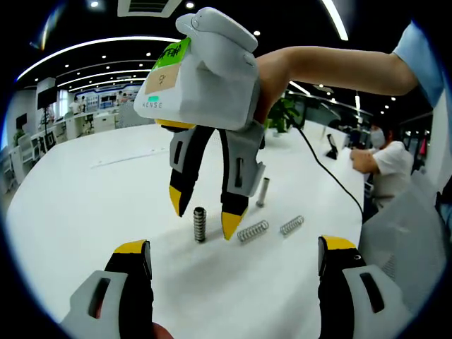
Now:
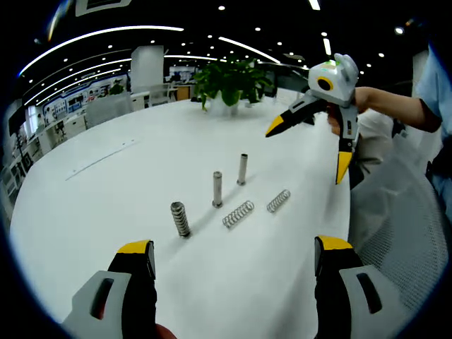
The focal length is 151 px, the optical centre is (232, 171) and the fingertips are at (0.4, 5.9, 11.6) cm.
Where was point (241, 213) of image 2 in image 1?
[255, 230]
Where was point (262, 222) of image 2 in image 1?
[274, 242]
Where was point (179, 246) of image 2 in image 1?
[193, 250]
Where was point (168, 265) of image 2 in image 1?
[178, 264]
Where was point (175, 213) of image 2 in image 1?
[197, 217]
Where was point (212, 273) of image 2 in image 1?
[219, 278]
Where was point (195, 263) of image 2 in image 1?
[205, 267]
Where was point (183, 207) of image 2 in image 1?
[205, 213]
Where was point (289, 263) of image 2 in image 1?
[294, 280]
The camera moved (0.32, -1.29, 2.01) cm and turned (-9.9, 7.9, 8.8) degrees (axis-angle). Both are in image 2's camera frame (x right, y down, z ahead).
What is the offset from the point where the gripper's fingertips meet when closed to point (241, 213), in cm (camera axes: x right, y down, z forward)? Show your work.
In image 1: (255, 230)
Lens distortion: too large to triangulate
Depth ~ 22.1 cm
Right of the camera ~ 1.3 cm
Down from the camera ~ 6.3 cm
Offset = (right, down, depth) - fingertips = (1.3, 6.3, 22.1) - (0.4, 5.9, 11.6) = (0.9, 0.4, 10.5) cm
Is that point where the fingertips would close? no
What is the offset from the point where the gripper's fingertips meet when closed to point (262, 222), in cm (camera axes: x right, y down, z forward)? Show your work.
In image 1: (274, 242)
Lens distortion: too large to triangulate
Depth ~ 20.8 cm
Right of the camera ~ 4.3 cm
Down from the camera ~ 7.5 cm
Offset = (right, down, depth) - fingertips = (4.3, 7.5, 20.8) - (0.4, 5.9, 11.6) = (3.9, 1.6, 9.2) cm
Is that point where the fingertips would close? no
